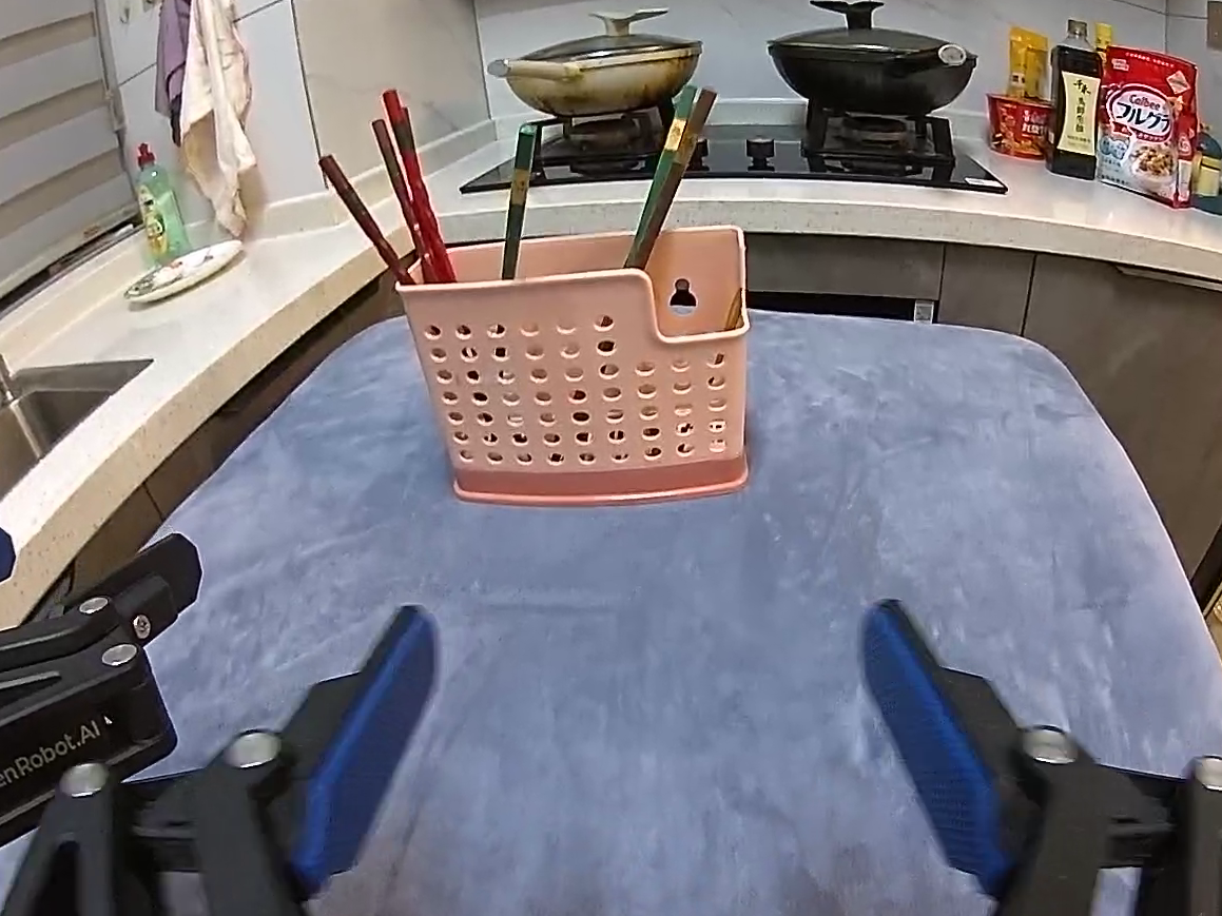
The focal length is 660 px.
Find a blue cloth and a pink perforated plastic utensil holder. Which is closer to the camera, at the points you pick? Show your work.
Blue cloth: pixel (654, 868), depth ≈ 21.8 cm
Pink perforated plastic utensil holder: pixel (583, 377), depth ≈ 34.7 cm
Compare the depths: 21.8 < 34.7
Answer: blue cloth
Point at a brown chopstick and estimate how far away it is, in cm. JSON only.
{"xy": [326, 162], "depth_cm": 28.6}
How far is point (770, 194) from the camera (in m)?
0.727
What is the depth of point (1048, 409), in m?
0.437
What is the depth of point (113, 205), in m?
0.801
